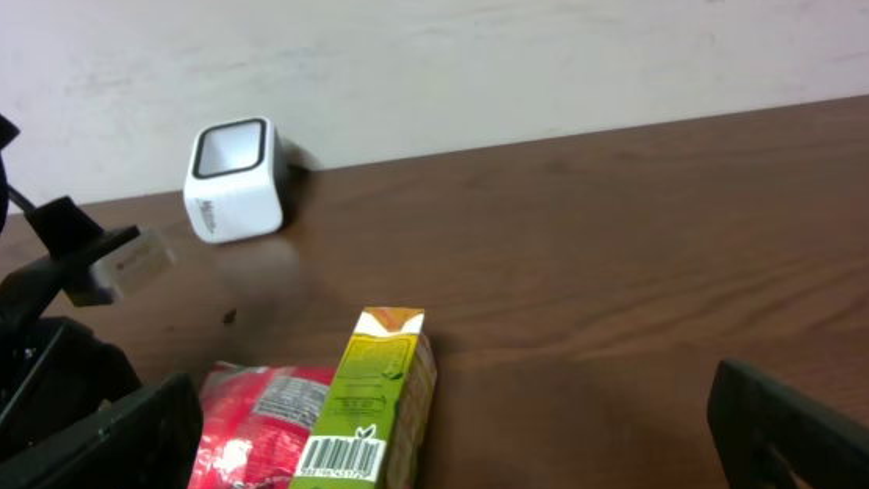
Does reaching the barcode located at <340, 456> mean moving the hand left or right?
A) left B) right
A
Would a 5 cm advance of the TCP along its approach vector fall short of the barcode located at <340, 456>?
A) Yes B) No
A
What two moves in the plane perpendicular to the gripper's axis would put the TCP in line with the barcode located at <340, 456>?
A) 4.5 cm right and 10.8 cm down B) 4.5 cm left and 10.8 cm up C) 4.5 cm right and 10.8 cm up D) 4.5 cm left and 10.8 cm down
D
